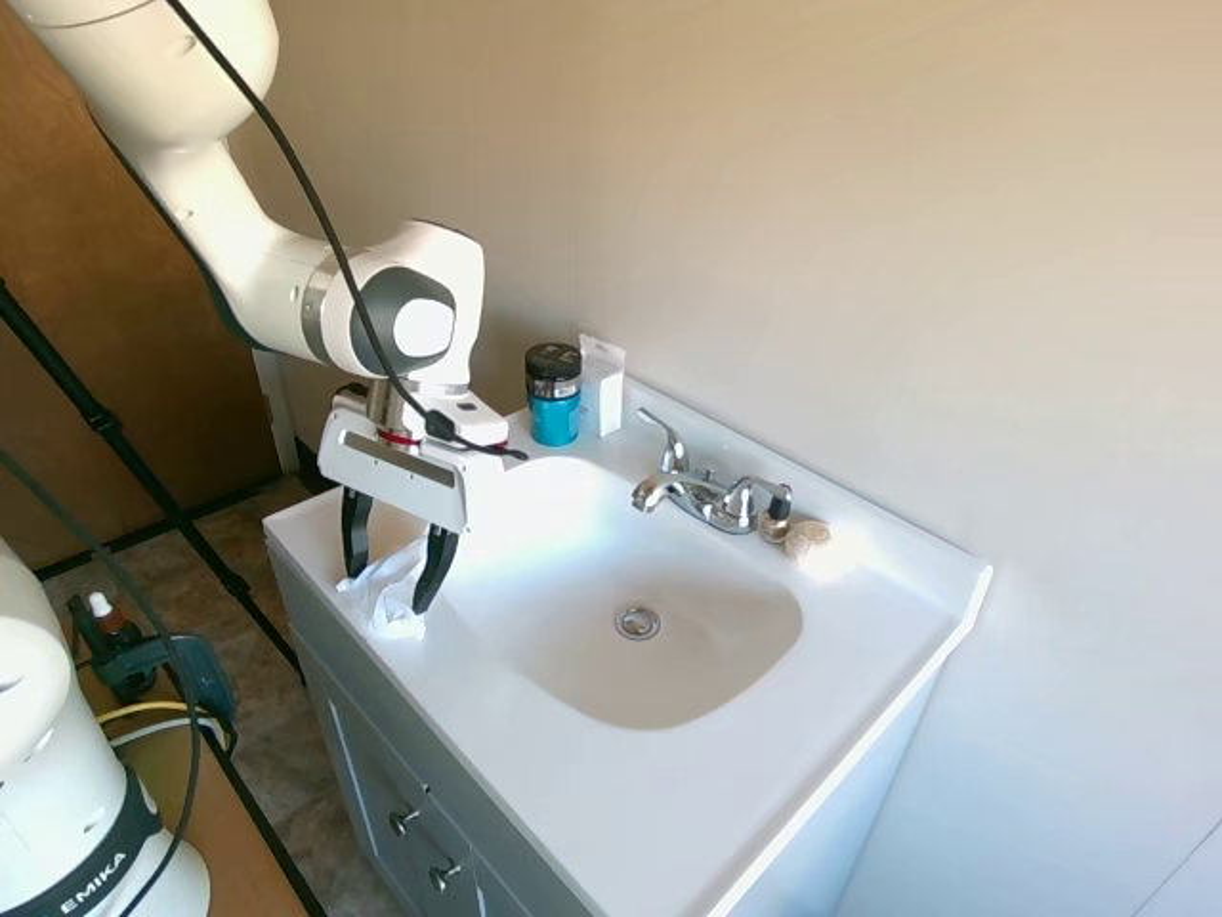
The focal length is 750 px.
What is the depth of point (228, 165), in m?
0.529
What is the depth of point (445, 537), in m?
0.681
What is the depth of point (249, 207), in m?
0.560
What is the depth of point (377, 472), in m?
0.702
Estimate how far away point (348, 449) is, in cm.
71.8
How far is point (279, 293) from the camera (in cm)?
56.3
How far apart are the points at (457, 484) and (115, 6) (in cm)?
39.7
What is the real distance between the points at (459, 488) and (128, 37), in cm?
38.7
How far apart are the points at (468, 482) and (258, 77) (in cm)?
33.4
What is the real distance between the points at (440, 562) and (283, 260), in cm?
29.0
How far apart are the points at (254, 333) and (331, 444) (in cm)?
16.1
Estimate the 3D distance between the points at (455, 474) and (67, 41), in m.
0.386
